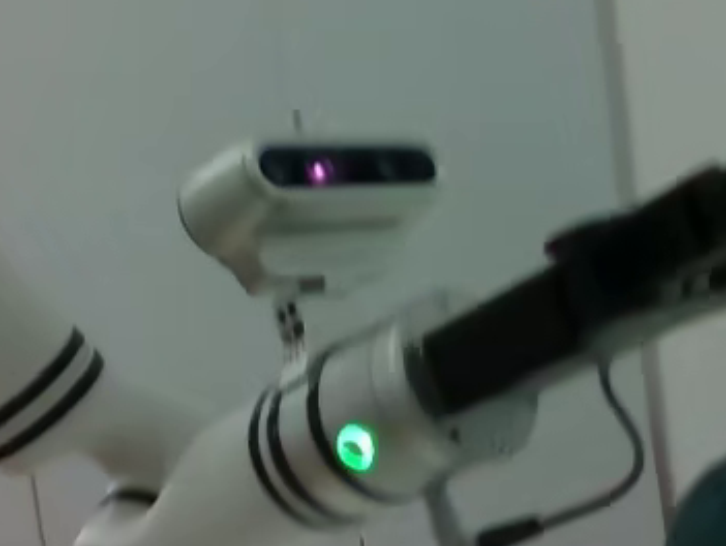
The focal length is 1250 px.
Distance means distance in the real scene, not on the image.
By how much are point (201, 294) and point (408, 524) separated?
1.169 feet

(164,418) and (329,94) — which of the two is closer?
(164,418)

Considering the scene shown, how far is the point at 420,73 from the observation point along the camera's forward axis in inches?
53.17

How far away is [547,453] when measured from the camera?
1.42m

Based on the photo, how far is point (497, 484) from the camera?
143.2 centimetres

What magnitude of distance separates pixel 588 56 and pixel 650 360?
34.6 cm

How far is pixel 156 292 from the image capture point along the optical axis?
137.7cm

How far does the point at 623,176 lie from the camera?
4.489 ft

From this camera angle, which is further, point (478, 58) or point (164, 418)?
point (478, 58)

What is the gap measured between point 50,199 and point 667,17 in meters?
0.67

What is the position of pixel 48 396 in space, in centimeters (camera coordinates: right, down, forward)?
(-12.8, 5.0, 52.0)

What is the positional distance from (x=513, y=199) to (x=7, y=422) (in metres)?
0.92

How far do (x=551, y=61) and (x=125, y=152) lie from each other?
1.538 feet

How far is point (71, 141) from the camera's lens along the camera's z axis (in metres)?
1.35

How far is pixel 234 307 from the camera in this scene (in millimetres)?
1382

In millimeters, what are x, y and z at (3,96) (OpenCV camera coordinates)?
(-376, -186, 1343)

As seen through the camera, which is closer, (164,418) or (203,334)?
(164,418)

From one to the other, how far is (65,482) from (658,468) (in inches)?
26.52

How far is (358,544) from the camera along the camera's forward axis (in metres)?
1.44

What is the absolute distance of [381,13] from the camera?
4.402ft

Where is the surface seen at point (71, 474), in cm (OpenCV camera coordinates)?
(-32.7, 22.7, 143.3)
